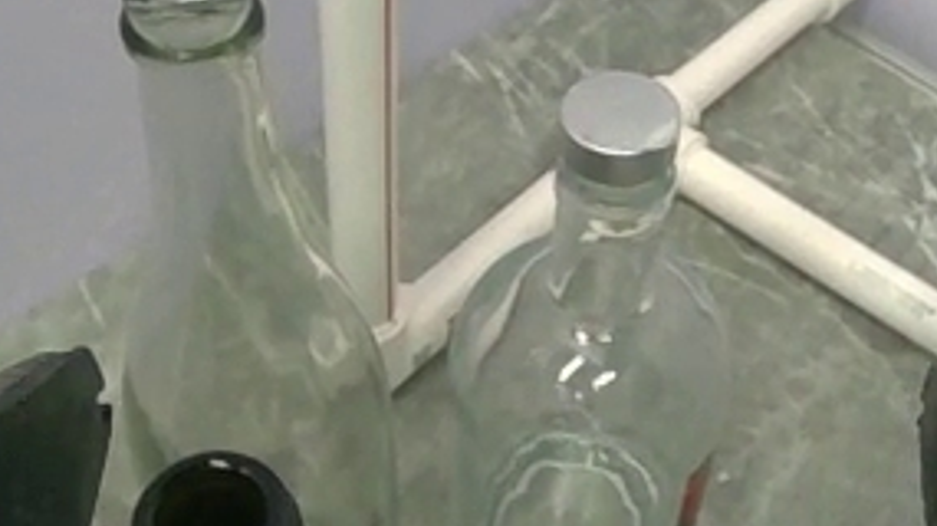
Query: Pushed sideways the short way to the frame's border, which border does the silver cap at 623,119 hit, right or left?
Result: Right.
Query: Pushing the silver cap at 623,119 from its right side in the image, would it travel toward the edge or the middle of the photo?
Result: The middle.
